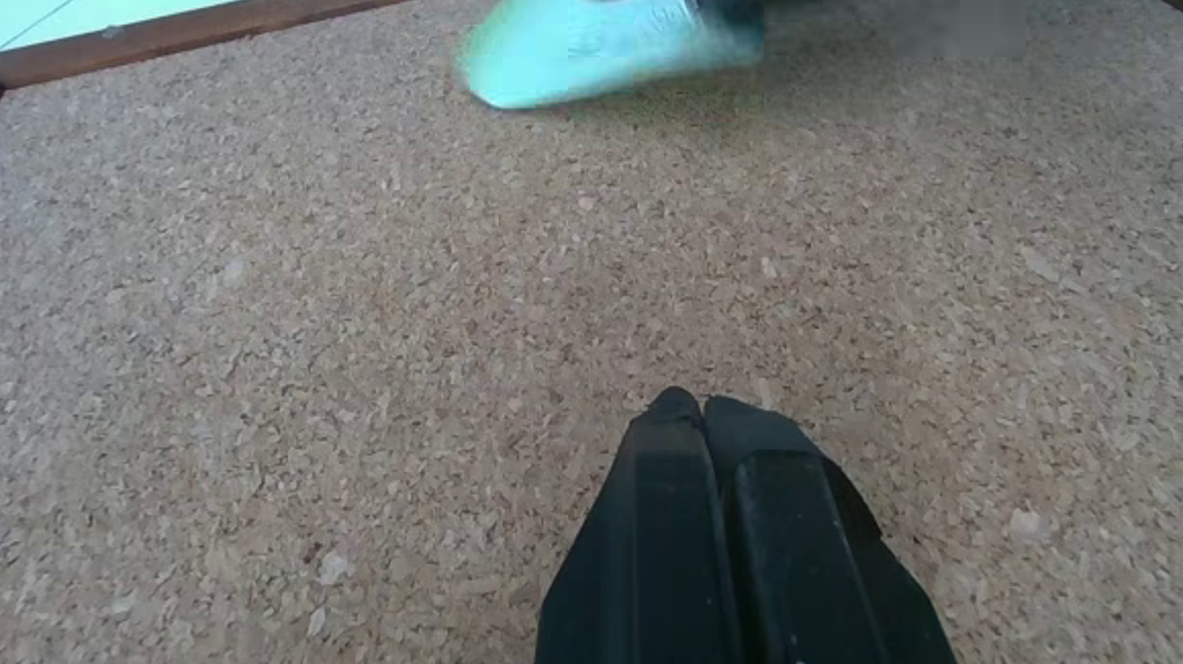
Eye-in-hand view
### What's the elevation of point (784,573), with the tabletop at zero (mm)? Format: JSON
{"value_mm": 32}

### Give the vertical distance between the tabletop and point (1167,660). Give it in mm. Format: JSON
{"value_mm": 0}

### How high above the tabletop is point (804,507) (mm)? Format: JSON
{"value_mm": 29}

